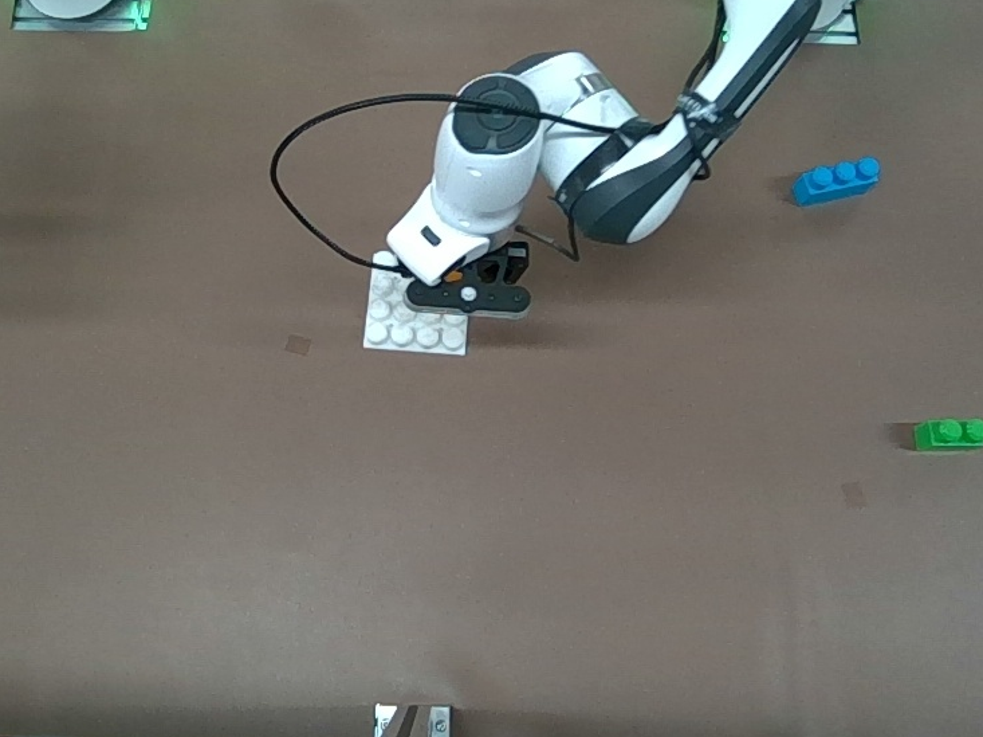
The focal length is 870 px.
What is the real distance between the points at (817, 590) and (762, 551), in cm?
7.2
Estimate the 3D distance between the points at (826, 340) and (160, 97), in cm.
95.4
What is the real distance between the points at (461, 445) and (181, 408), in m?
0.35
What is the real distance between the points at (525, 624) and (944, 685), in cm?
47.3
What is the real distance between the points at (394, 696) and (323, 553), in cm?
17.6
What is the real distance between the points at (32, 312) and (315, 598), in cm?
51.8
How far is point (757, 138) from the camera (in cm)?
120.5
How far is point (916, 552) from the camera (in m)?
1.02
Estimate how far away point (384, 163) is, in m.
1.20
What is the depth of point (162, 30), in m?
1.26
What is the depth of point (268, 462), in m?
1.06
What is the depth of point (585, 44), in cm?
125.5
